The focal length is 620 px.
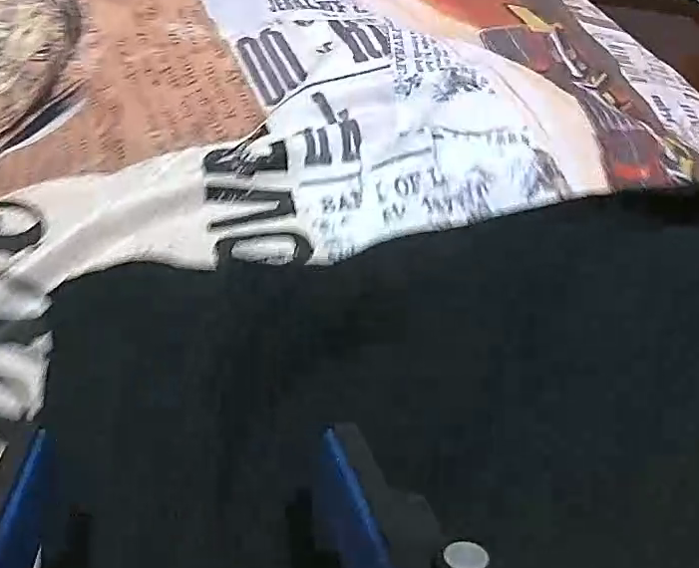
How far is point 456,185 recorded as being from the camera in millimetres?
279

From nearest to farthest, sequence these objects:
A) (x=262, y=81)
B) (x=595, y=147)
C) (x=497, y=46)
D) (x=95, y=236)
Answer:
(x=95, y=236), (x=595, y=147), (x=262, y=81), (x=497, y=46)

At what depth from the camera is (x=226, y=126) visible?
0.331 metres

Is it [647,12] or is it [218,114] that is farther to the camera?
[647,12]

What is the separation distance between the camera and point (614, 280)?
22.0 centimetres

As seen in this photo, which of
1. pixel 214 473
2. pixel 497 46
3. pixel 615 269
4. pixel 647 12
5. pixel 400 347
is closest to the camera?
pixel 214 473

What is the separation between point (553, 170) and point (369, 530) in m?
0.239

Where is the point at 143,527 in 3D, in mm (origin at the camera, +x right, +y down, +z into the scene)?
(-53, 66, 148)

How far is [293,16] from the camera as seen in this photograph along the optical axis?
37.6 cm

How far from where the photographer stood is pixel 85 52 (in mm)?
349

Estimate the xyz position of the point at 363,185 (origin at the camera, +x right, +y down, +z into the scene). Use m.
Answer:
(0.007, -0.045, 0.282)

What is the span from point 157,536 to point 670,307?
0.195 m

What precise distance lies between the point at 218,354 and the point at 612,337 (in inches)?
5.36

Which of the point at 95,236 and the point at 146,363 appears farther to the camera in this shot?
the point at 95,236

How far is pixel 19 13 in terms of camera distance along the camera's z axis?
357mm

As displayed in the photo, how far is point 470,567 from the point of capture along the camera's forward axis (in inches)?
3.01

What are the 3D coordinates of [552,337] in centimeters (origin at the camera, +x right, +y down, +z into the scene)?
(7.1, 1.8, 20.3)

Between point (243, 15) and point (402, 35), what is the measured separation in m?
0.109

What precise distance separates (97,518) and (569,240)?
0.195m

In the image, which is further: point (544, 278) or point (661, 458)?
point (544, 278)

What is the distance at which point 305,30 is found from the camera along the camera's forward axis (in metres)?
0.360

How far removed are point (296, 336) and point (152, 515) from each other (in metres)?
0.071

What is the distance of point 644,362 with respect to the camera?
0.651ft
